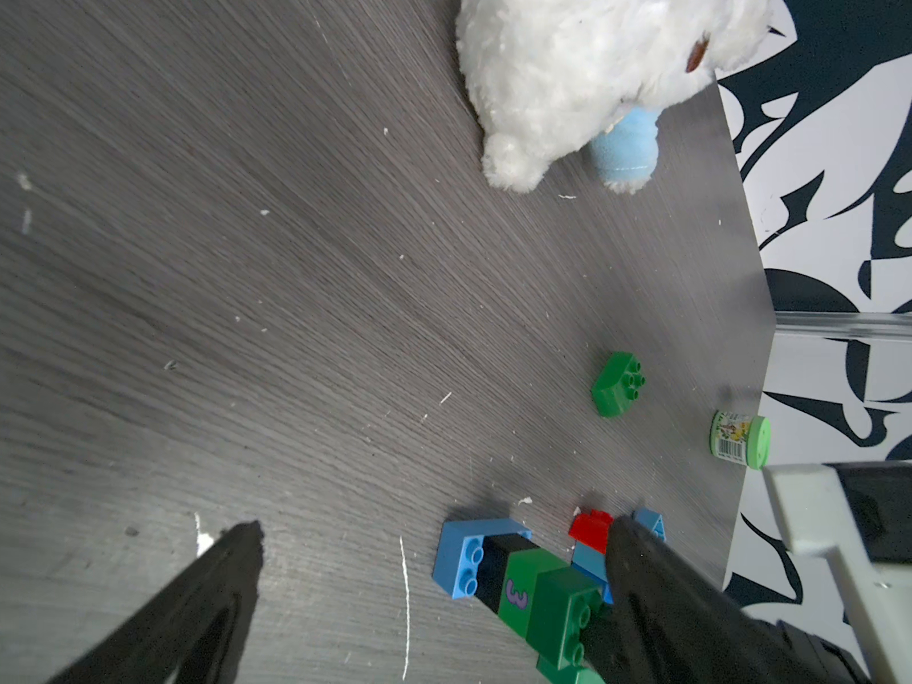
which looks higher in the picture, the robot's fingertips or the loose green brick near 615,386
the loose green brick near 615,386
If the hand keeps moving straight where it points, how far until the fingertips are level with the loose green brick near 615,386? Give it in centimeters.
20.0 centimeters
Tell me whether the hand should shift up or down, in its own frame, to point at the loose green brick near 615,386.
down
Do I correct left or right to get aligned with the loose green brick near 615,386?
right
